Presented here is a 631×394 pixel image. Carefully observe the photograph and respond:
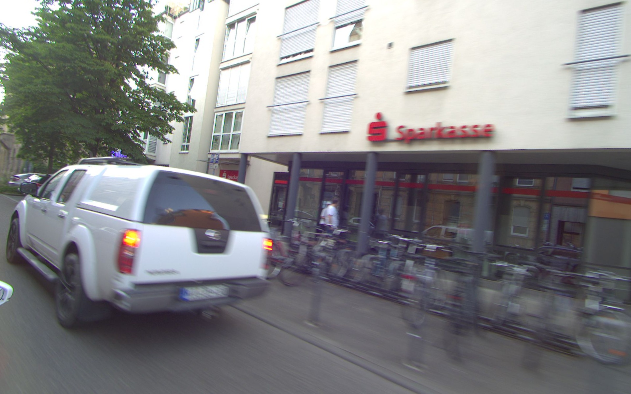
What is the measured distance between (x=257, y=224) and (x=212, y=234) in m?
0.64

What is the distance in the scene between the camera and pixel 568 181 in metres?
8.42

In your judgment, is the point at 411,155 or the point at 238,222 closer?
the point at 238,222

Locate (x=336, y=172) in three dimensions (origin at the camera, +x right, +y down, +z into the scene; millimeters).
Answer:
(763, -1253, 12748)

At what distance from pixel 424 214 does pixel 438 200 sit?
67 cm

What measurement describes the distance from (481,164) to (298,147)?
20.2 ft

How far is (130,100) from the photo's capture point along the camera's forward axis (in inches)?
616

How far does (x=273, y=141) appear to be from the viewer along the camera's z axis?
12595 mm

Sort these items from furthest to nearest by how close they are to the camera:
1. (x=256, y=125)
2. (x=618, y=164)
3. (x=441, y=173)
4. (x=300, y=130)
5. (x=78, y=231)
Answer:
(x=256, y=125)
(x=300, y=130)
(x=441, y=173)
(x=618, y=164)
(x=78, y=231)

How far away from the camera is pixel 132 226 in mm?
2813

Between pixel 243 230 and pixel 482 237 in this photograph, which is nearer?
pixel 243 230

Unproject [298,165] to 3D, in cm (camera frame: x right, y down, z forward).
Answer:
(-67, -139, 1180)

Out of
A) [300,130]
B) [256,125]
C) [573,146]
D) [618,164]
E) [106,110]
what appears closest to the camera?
[573,146]

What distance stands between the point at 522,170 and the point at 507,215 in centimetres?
131

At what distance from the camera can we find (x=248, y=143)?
13525mm

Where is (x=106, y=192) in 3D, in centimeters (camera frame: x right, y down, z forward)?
(-230, -14, 355)

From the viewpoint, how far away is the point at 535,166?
8618 mm

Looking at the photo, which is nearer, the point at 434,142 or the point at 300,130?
the point at 434,142

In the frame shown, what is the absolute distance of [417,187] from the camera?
422 inches

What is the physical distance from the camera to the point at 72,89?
1547cm

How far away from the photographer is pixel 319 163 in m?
13.3

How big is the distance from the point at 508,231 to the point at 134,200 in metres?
9.28

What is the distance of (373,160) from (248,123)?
6.33 meters
